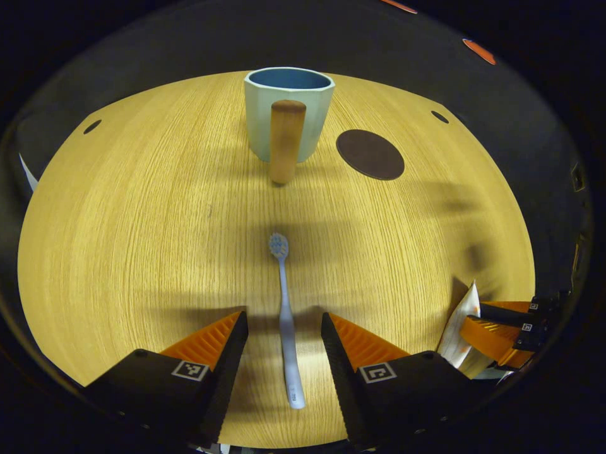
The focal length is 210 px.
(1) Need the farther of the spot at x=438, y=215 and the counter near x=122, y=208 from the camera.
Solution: spot at x=438, y=215
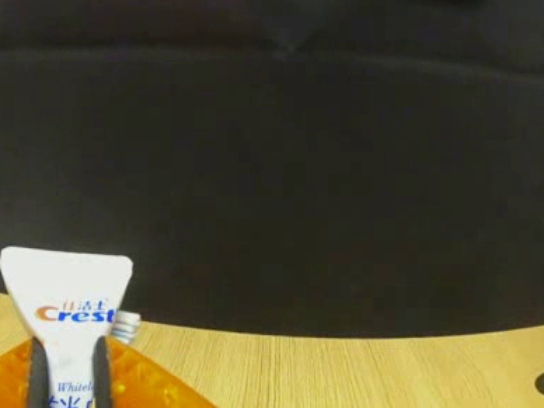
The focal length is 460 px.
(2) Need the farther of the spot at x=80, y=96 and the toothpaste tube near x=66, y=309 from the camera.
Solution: spot at x=80, y=96
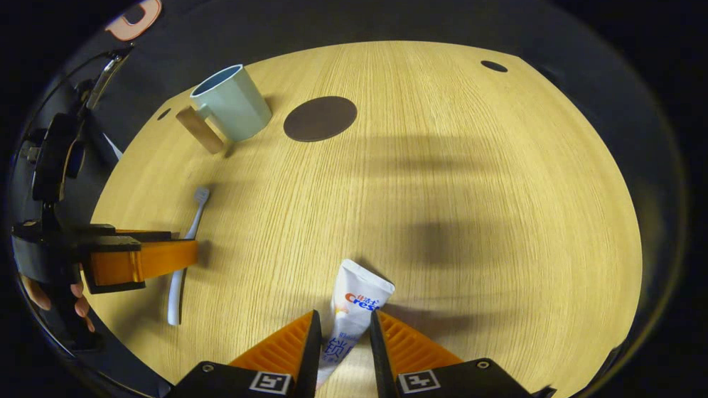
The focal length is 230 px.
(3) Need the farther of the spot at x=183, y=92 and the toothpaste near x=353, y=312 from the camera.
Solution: spot at x=183, y=92
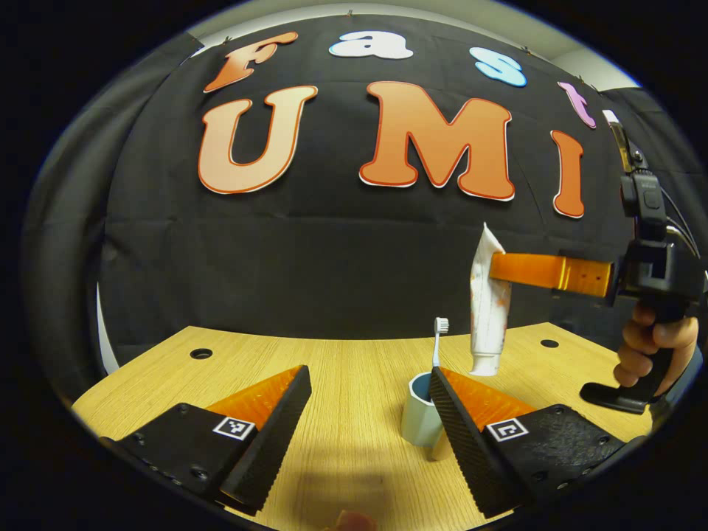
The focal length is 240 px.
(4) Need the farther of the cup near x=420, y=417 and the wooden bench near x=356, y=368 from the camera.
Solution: wooden bench
